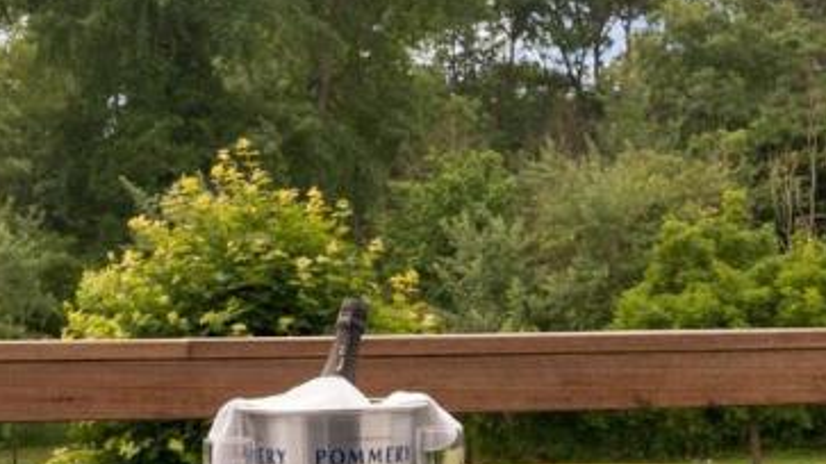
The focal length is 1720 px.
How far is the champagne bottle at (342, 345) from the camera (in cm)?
184.7
